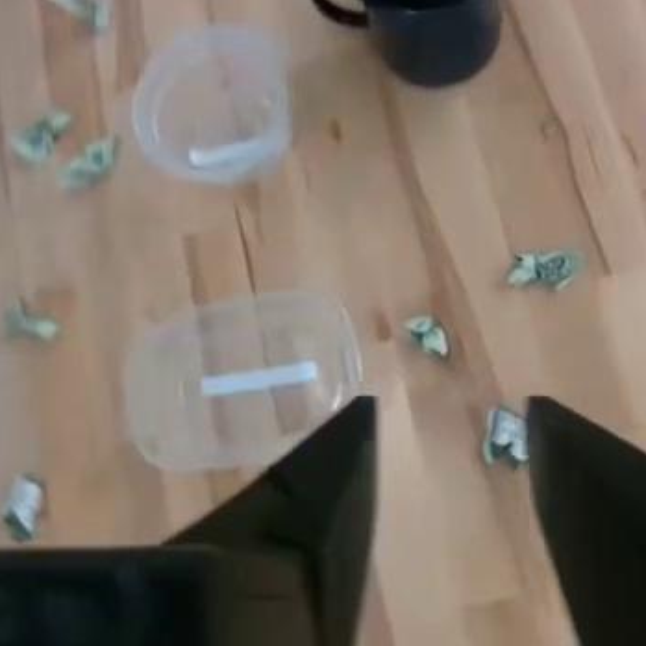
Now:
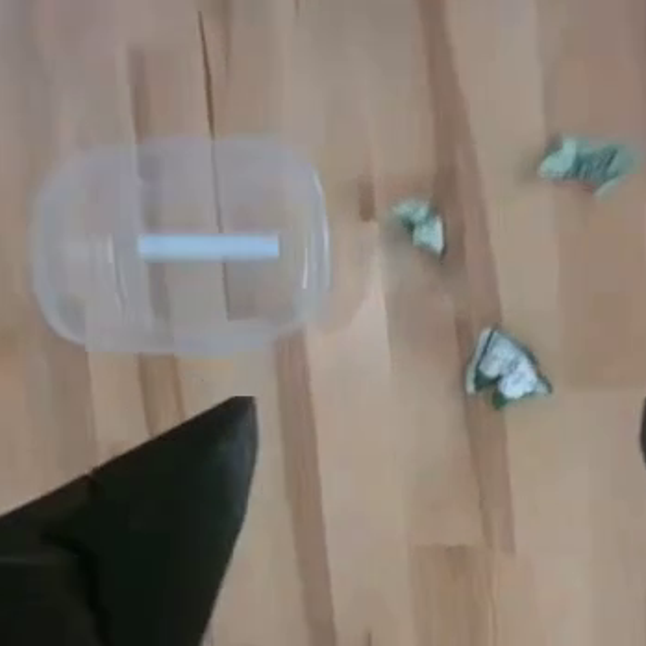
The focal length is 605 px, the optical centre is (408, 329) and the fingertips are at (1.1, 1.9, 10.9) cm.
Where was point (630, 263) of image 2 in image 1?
[594, 338]
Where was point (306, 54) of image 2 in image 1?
[321, 223]
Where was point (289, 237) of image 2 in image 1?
[324, 362]
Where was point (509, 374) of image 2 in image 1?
[517, 440]
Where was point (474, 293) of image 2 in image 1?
[477, 381]
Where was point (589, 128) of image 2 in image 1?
[540, 245]
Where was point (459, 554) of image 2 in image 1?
[502, 607]
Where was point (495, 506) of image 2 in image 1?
[525, 557]
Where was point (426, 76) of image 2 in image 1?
[414, 225]
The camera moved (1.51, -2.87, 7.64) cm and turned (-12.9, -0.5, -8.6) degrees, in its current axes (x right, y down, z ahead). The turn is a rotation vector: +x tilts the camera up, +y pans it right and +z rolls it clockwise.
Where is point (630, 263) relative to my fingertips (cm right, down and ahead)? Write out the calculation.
Match in image 1: (594, 338)
Lens distortion: small
Without the rotation = (594, 338) rotated by (12.9, 0.5, 8.6) degrees = (610, 229)
Shift in y = 229 - 263 = -34 px
Pixels from centre = 229 - 329 = -100 px
Depth = (focal length * move down - pixels from centre * move ahead) / shift = (605 * (-2.87) - (-100) * 7.64) / (-34) = (-1736.35 - (-764)) / (-34) = -972.35 / (-34) = 28.6 cm
Right of the camera = (x - centre x) * depth / focal length = (630 - 408) * 28.6 / 605 = 10.5 cm
Down from the camera = (y - centre y) * depth / focal length = (263 - 329) * 28.6 / 605 = -3.1 cm
Offset = (right, down, depth) - fingertips = (10.5, -3.1, 28.6) - (1.1, 1.9, 10.9) = (9.4, -5.0, 17.7) cm
Between the fingers? no
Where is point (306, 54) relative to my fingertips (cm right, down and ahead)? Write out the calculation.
Match in image 1: (321, 223)
Lens distortion: small
Without the rotation = (321, 223) rotated by (12.9, 0.5, 8.6) degrees = (349, 62)
Shift in x = 349 - 306 = 43 px
Pixels from centre = 349 - 408 = -59 px
Depth = (focal length * move right - pixels from centre * move ahead) / shift = (605 * 1.51 - (-59) * 7.64) / 43 = (913.55 - (-450.76)) / 43 = 1364.31 / 43 = 31.7 cm
Right of the camera ≈ -5.4 cm
Down from the camera ≈ -14.5 cm
Offset = (right, down, depth) - fingertips = (-5.4, -14.5, 31.7) - (1.1, 1.9, 10.9) = (-6.5, -16.4, 20.8) cm
Between the fingers? no
